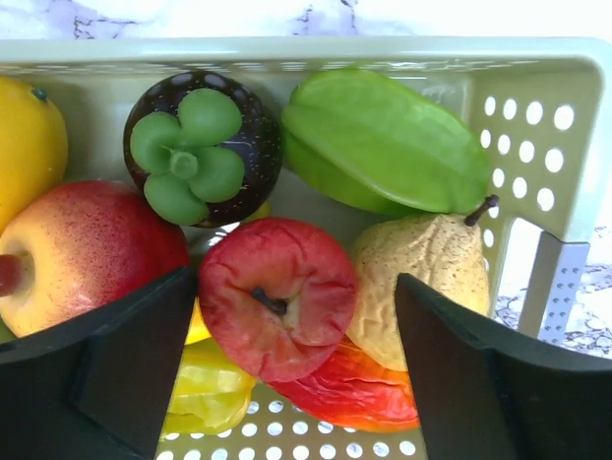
> Order the dark mangosteen at pixel <203, 144> and pixel <412, 17> by distance to the camera: which is closest?
the dark mangosteen at pixel <203, 144>
> Order the pale green perforated plastic basket at pixel <287, 48> and the green starfruit at pixel <384, 140> by distance to the camera: which is closest?
the pale green perforated plastic basket
> Order pixel <268, 178> and pixel <173, 446> by distance to the camera: which is closest?
pixel <268, 178>
> Order the small glossy red toy apple at pixel <275, 306> and pixel <474, 427> by distance to the camera: which is closest?
pixel <474, 427>
> Order pixel <505, 92> and pixel <70, 236> by distance to the camera: which is closest?
pixel <70, 236>
> Depth reading at pixel <144, 217>?
6.0 inches
> The dark mangosteen at pixel <203, 144> and pixel <412, 17>: distance?
4.6 inches
